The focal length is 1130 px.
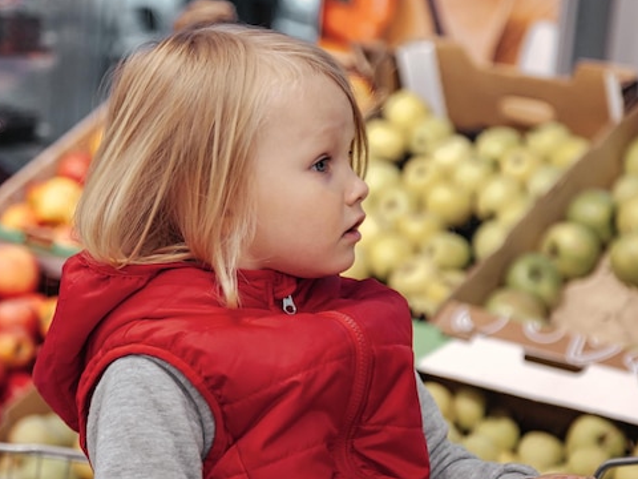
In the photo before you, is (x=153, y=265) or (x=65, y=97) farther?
(x=65, y=97)

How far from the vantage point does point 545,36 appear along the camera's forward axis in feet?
16.1

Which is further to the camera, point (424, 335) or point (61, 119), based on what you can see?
point (61, 119)

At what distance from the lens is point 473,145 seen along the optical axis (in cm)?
336

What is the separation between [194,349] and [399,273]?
172cm

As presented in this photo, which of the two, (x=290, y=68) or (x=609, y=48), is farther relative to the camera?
(x=609, y=48)

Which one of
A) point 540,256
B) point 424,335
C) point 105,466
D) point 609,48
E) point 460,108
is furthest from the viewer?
point 609,48

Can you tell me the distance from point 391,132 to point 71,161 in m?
0.92

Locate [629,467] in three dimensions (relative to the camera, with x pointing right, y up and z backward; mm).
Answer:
(561, -412, -2037)

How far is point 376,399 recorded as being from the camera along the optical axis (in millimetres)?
1181

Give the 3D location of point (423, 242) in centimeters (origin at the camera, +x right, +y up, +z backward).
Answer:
(27, -1, -294)

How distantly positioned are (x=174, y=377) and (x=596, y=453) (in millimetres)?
1185

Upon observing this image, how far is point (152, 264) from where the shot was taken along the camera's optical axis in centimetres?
116

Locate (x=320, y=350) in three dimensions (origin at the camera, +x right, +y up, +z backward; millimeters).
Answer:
(2, -110, -1114)

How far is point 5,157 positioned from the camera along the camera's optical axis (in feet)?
12.4

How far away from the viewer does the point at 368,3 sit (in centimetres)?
506

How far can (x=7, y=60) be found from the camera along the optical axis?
3.82m

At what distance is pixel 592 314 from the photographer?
2.63 metres

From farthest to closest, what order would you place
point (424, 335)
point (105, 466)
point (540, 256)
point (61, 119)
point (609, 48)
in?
point (609, 48) → point (61, 119) → point (540, 256) → point (424, 335) → point (105, 466)

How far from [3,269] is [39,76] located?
1.57m

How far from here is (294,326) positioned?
1122 millimetres

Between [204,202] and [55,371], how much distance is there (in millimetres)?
236

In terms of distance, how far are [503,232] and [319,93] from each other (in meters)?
1.80
